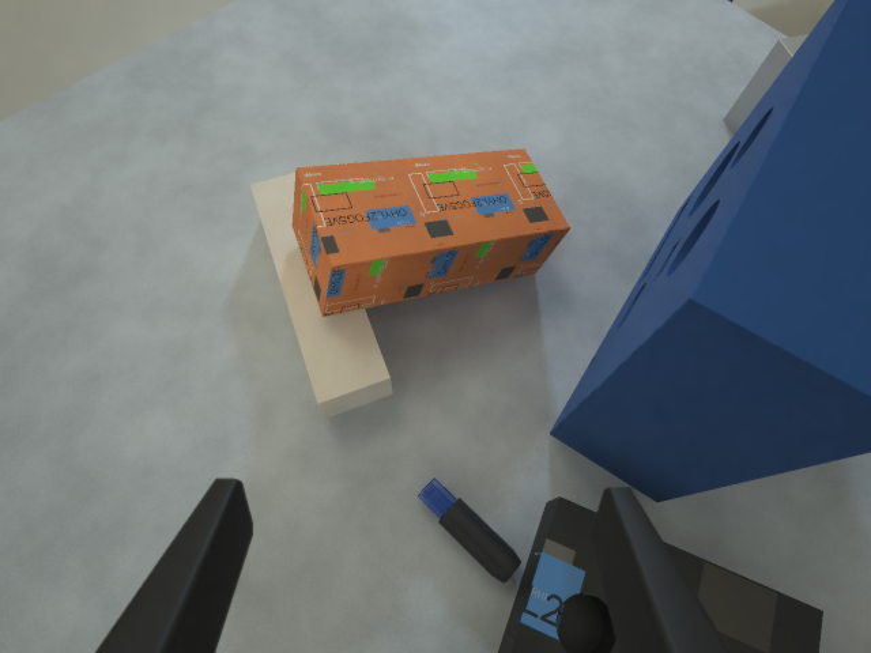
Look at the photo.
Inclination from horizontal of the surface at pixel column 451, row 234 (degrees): 15
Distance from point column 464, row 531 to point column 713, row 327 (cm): 15.4
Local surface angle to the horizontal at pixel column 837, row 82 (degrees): 0
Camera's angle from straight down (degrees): 24
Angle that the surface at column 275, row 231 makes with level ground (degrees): 0
